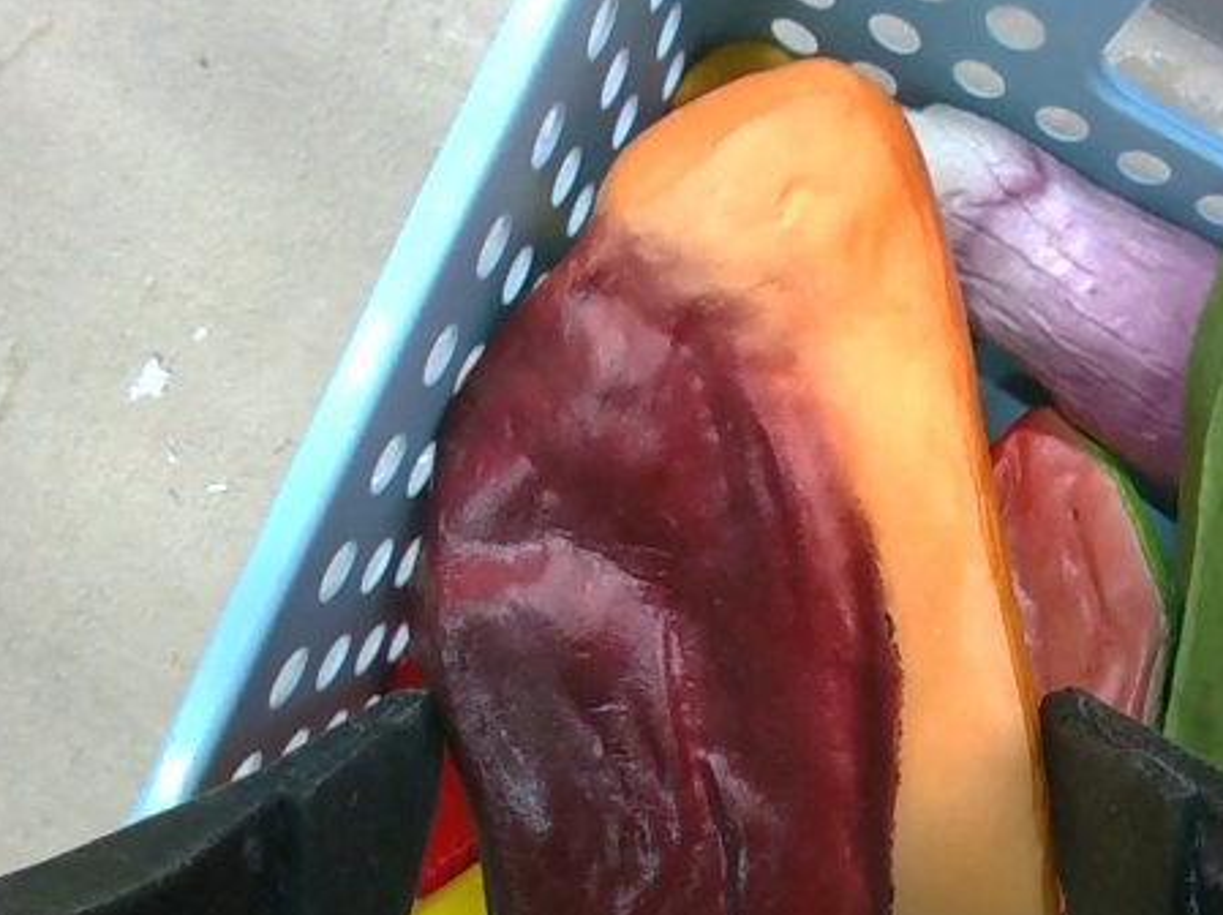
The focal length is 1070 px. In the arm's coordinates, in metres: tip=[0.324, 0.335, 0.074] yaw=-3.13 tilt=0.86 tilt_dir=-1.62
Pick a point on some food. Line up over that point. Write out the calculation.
Food: at (717, 633)
Spot straight below the gripper: (737, 713)
Error right in the image ≈ -0.003 m
Error up in the image ≈ 0.012 m
Image right, in the arm's axes = (cos(yaw), sin(yaw)) = (cos(-3.13), sin(-3.13)) = (-1.000, -0.012)
Image up, in the arm's axes = (-sin(yaw), cos(yaw)) = (0.012, -1.000)
Move = error right × image right + error up × image up = -0.003 × (-1.000, -0.012) + 0.012 × (0.012, -1.000) = (0.003, -0.012) m
New position = tip + move = (0.324, 0.335) + (0.003, -0.012) = (0.327, 0.323) m
Distance to move = √(0.003² + (-0.012)²) = 0.012 m
Lined up to begin with (within 0.02 m)? 0.012 < 0.02, so yes
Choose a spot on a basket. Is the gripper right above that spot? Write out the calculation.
Basket: at (995, 25)
Spot straight below the gripper: (737, 713)
Error right in the image ≈ 0.037 m
Error up in the image ≈ 0.095 m
Image right, in the arm's axes = (cos(yaw), sin(yaw)) = (cos(-3.13), sin(-3.13)) = (-1.000, -0.012)
Image up, in the arm's axes = (-sin(yaw), cos(yaw)) = (0.012, -1.000)
Move = error right × image right + error up × image up = 0.037 × (-1.000, -0.012) + 0.095 × (0.012, -1.000) = (-0.036, -0.095) m
New position = tip + move = (0.324, 0.335) + (-0.036, -0.095) = (0.288, 0.240) m
Distance to move = √((-0.036)² + (-0.095)²) = 0.102 m
Lined up (within 0.02 m)? 0.102 ≥ 0.02, so no
